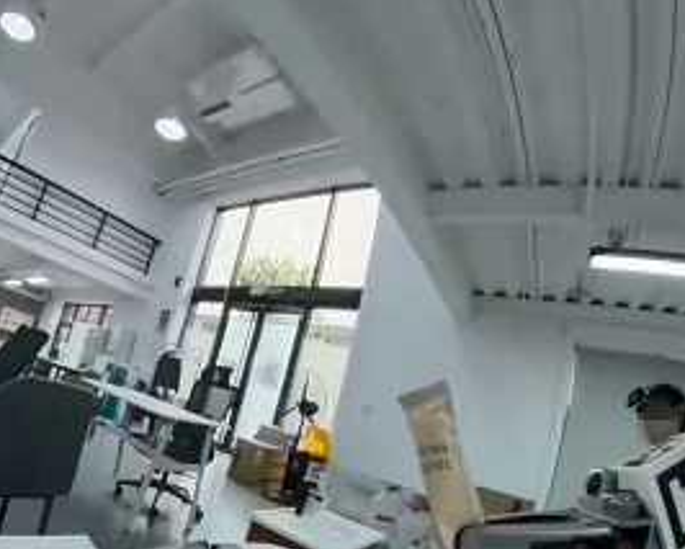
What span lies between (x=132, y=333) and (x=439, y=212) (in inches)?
216.50

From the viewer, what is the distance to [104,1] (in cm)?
381.7

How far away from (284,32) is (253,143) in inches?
188.24

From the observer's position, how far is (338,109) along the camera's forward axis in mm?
1894

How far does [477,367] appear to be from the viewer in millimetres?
4095

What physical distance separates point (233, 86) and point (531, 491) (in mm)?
5777

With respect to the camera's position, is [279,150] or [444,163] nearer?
[444,163]

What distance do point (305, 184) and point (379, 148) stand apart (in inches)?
161.29

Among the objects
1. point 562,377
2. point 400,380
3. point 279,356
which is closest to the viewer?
point 562,377

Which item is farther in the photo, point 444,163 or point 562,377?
point 562,377

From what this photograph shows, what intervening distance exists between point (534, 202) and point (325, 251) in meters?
3.401

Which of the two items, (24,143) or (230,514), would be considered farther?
(24,143)

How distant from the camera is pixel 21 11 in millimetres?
3479

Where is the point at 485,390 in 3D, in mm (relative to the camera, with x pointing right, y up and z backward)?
(1483, -1107, -3968)

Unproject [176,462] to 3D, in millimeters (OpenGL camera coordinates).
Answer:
(-923, -1100, -1944)

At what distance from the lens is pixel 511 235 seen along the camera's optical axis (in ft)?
10.208

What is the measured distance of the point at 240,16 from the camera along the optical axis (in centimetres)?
141.1

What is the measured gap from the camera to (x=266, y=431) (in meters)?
4.368

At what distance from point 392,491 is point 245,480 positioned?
1576mm

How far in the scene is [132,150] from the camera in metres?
5.790

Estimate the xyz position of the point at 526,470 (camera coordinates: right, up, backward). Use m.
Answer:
(1.854, -1.735, -3.505)

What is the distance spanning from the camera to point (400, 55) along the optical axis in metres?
1.836

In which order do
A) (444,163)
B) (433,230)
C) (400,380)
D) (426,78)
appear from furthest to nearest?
1. (400,380)
2. (433,230)
3. (444,163)
4. (426,78)
